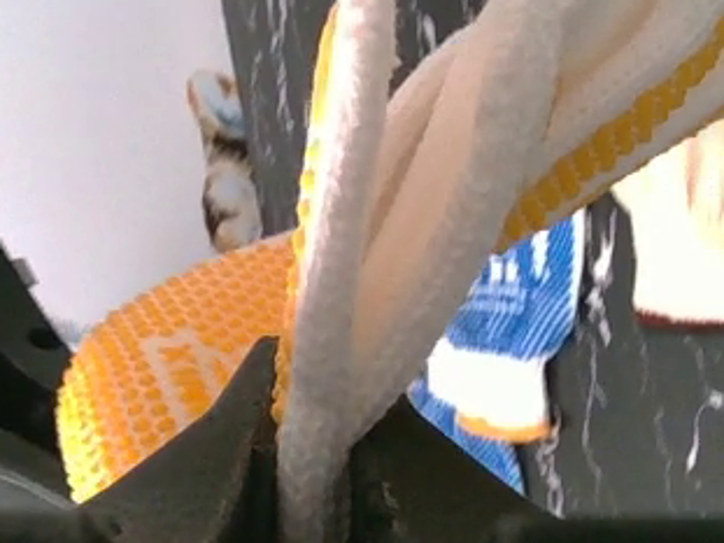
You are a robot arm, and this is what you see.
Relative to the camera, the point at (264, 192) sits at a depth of 32.9 inches.
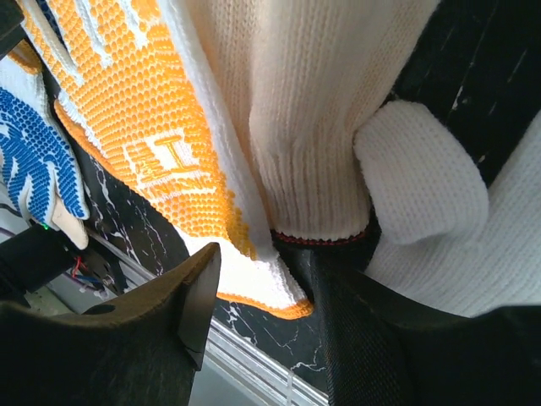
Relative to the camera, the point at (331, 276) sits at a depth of 4.2 inches.
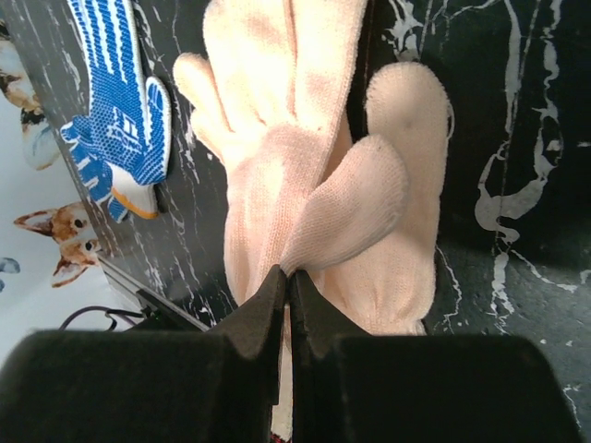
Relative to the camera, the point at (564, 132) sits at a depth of 4.1 inches.
